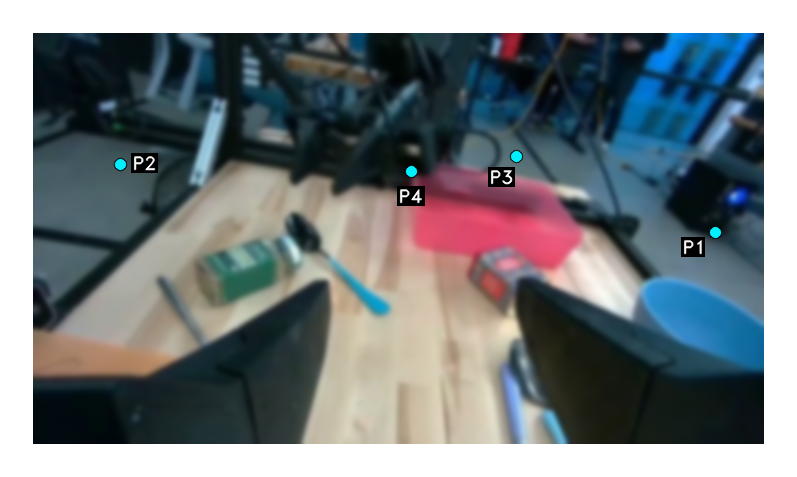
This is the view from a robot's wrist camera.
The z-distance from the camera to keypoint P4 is 15.8 inches.
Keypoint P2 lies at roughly 82.3 inches from the camera.
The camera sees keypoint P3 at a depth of 141.0 inches.
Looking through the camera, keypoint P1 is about 114.3 inches away.
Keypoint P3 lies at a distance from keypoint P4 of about 135.9 inches.
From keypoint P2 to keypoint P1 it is 164.9 inches.
